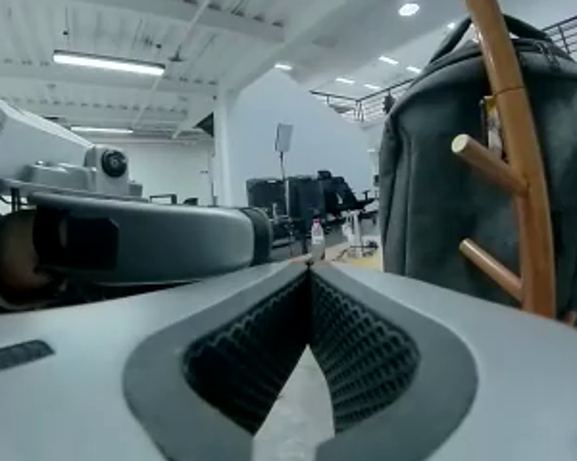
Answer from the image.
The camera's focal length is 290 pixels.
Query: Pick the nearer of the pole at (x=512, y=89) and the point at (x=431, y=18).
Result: the pole at (x=512, y=89)
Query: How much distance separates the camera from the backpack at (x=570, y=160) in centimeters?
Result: 19.7 centimetres
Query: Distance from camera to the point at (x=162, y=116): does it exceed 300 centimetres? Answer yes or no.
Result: yes
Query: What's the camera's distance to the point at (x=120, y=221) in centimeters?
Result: 10.6 centimetres
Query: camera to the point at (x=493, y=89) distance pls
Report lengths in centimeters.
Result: 21.1 centimetres
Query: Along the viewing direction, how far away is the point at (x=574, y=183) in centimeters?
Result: 20.2 centimetres
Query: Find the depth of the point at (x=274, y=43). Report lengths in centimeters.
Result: 261.5 centimetres
